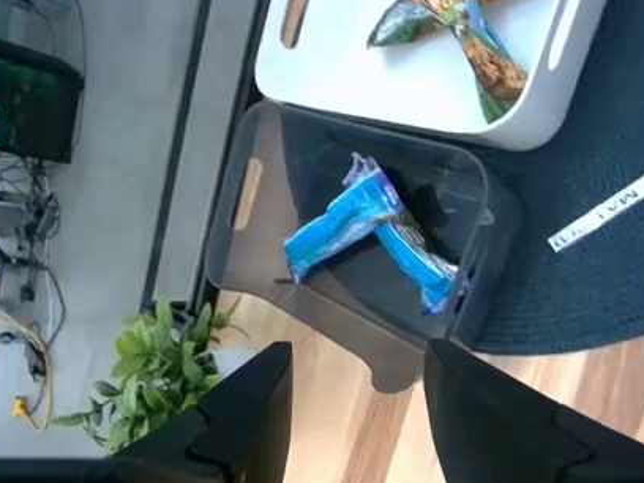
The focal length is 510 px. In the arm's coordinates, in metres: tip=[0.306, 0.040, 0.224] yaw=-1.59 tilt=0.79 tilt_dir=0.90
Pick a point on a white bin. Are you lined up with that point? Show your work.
White bin: pixel (403, 84)
Spot straight below the gripper: (592, 339)
Offset right in the picture ≈ -0.111 m
Offset up in the picture ≈ 0.182 m
Picture right, in the arm's axes = (cos(yaw), sin(yaw)) = (cos(-1.59), sin(-1.59)) = (-0.019, -1.000)
Picture up, in the arm's axes = (-sin(yaw), cos(yaw)) = (1.000, -0.019)
Move = offset right × picture right + offset up × picture up = -0.111 × (-0.019, -1.000) + 0.182 × (1.000, -0.019) = (0.184, 0.108) m
Goal = tip + move = (0.306, 0.040) + (0.184, 0.108) = (0.490, 0.148) m
Distance to move = √(0.184² + 0.108²) = 0.213 m
Lined up (within 0.02 m)? 0.213 ≥ 0.02, so no
